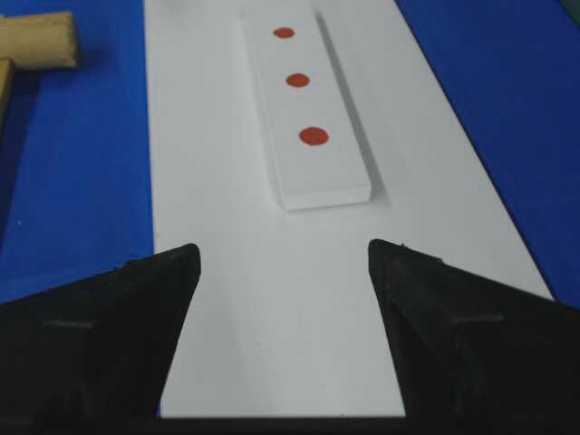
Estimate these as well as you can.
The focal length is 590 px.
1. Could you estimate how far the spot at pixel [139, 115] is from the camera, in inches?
17.3 in
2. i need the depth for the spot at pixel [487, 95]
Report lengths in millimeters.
459 mm
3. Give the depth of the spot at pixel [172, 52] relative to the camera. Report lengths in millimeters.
481 mm
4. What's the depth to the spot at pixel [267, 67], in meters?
0.442 m
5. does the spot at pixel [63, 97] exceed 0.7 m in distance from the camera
no
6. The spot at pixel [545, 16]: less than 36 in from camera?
yes
